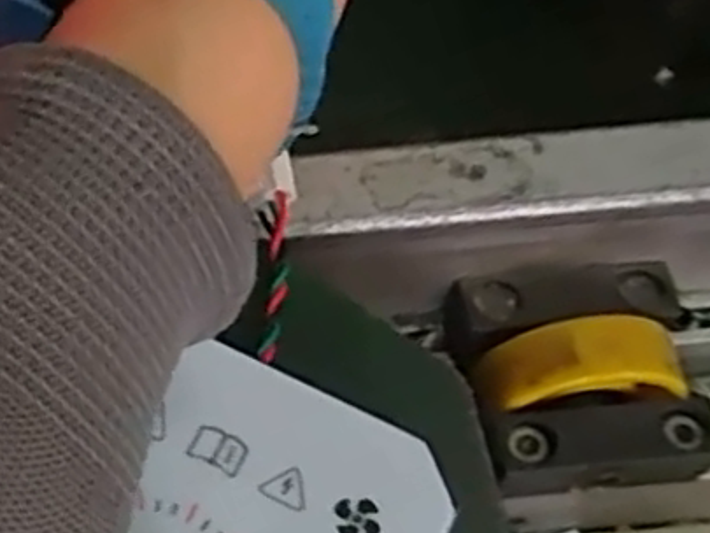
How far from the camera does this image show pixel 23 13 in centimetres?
17.6

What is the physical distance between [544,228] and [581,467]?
5.6cm

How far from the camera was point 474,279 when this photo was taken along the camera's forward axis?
291 mm

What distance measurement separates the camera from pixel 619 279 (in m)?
0.297

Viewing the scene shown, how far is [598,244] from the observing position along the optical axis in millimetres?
288

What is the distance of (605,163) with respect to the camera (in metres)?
0.276

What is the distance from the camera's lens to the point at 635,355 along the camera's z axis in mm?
272

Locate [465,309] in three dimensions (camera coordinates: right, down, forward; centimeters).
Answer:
(2.5, 1.1, 28.7)

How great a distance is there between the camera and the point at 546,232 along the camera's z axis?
0.910ft

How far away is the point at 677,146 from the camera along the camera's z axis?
283 mm

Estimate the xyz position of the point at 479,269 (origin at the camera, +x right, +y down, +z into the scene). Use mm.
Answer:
(29, 2, 289)

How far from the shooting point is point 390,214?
0.864 feet

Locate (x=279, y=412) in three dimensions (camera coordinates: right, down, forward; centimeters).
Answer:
(-1.4, 2.6, 19.7)
